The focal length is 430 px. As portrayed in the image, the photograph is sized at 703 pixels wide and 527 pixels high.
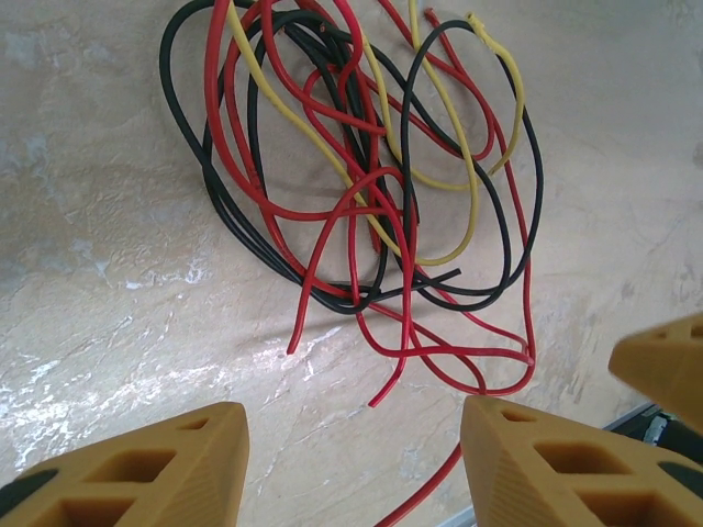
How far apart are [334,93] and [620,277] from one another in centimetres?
30.1

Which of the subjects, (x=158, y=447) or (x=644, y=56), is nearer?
(x=158, y=447)

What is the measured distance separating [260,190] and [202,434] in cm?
10.3

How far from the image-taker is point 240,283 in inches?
6.75

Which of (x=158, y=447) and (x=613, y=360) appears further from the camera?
(x=613, y=360)

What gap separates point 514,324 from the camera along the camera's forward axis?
278 mm

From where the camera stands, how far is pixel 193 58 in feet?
0.489

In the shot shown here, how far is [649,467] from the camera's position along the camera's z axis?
6.2cm

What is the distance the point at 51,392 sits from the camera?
0.462 feet

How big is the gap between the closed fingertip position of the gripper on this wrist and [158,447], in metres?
0.039

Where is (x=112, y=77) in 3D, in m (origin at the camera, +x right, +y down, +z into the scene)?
(-0.076, -0.059, 0.137)

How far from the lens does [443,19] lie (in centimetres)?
20.7

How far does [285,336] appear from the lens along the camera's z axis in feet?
0.612

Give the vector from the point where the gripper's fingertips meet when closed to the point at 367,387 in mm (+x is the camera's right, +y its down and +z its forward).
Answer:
(10, 30, 123)

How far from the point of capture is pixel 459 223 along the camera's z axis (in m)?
0.235

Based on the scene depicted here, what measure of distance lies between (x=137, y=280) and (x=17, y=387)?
4.9cm

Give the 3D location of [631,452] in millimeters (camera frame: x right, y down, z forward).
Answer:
(44, 30, 66)

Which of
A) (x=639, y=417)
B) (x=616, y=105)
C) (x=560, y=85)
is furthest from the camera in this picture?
(x=639, y=417)

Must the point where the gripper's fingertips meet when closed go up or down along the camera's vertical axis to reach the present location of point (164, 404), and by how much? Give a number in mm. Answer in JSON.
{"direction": "down", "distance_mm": 21}

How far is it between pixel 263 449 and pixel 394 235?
0.373ft

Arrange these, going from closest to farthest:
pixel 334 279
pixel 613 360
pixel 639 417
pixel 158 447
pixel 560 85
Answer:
pixel 158 447
pixel 613 360
pixel 334 279
pixel 560 85
pixel 639 417

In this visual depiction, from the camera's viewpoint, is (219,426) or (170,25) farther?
(170,25)

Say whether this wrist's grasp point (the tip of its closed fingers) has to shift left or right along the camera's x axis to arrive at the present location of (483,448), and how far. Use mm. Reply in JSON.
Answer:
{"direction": "right", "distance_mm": 25}

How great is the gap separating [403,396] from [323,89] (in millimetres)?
161

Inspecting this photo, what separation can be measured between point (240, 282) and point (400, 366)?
9.5 centimetres

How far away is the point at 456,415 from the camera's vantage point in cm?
26.0

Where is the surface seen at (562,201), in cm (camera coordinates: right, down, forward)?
(14.6, -4.0, 28.8)
